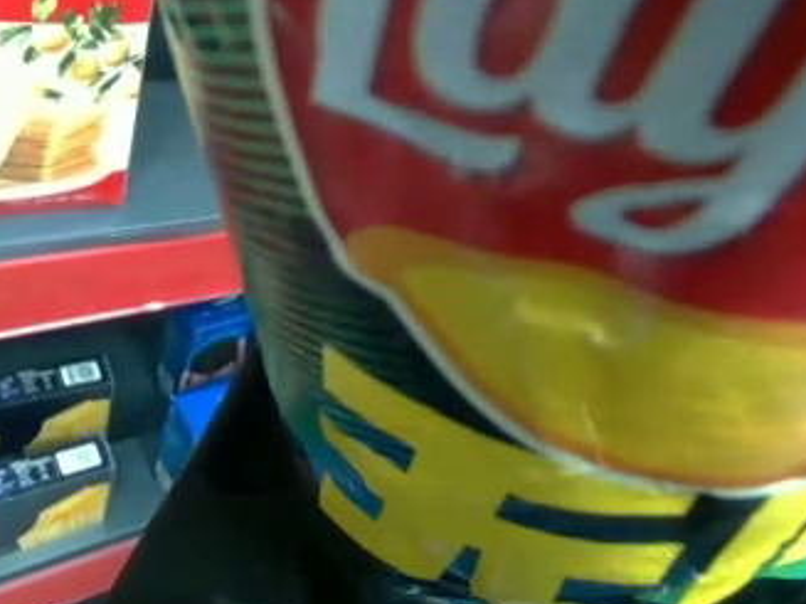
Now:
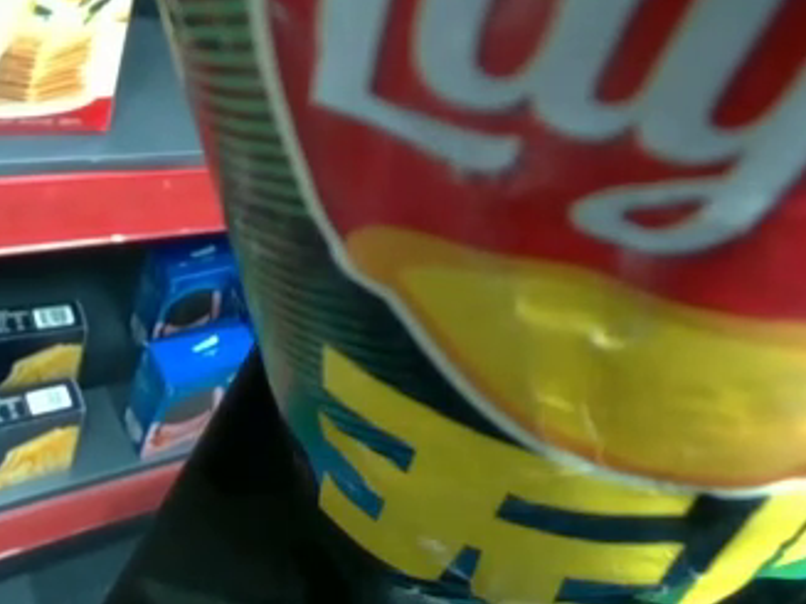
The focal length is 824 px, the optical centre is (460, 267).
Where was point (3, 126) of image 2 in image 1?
[20, 207]
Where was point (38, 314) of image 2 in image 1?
[65, 371]
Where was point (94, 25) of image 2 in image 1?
[105, 104]
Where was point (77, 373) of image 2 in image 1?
[106, 428]
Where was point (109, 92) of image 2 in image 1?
[123, 165]
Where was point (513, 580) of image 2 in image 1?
on the gripper
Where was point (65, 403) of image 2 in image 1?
[94, 461]
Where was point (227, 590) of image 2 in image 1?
on the gripper
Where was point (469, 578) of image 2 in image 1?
on the gripper
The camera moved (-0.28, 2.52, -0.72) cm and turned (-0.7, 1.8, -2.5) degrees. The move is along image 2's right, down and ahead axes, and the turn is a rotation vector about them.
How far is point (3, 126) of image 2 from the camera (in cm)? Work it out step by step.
In image 1: (20, 207)
Lens distortion: small
Corrected for the turn = (20, 207) rotated by (0.7, -1.8, 2.5) degrees = (-11, 176)
Parallax in y = 176 - 126 = 50 px
Pixels from centre = 176 - 267 = -91 px
Depth = (focal length * move down - pixels from centre * move ahead) / parallax = (824 * 2.52 - (-91) * (-0.72)) / 50 = (2076.48 - 65.52) / 50 = 2010.96 / 50 = 40.2 cm
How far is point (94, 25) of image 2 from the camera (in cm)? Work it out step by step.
In image 1: (105, 104)
Lens distortion: small
Corrected for the turn = (105, 104) rotated by (0.7, -1.8, 2.5) degrees = (81, 75)
Parallax in y = 75 - 25 = 50 px
Pixels from centre = 75 - 267 = -192 px
Depth = (focal length * move down - pixels from centre * move ahead) / parallax = (824 * 2.52 - (-192) * (-0.72)) / 50 = (2076.48 - 138.24) / 50 = 1938.24 / 50 = 38.8 cm
